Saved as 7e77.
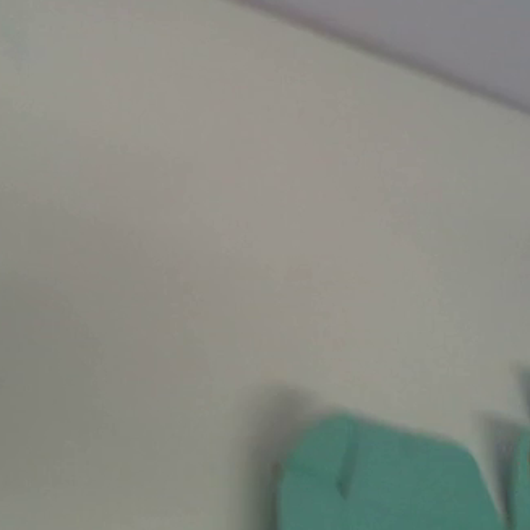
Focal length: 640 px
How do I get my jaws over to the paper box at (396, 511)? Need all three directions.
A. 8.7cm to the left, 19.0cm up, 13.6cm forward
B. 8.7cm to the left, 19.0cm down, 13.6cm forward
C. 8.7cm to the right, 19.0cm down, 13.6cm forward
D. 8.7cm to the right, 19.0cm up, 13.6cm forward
C

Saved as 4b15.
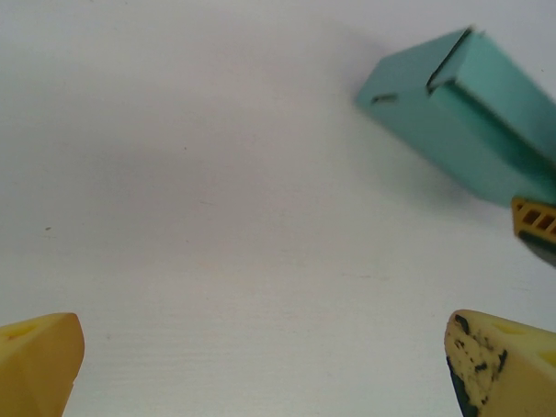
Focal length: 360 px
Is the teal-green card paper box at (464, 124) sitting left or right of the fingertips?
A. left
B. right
B

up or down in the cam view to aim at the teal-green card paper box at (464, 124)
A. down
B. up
B

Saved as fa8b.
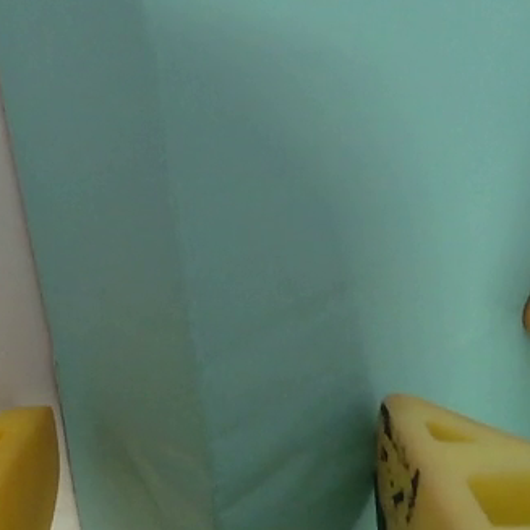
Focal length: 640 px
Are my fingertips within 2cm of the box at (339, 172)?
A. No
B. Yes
A

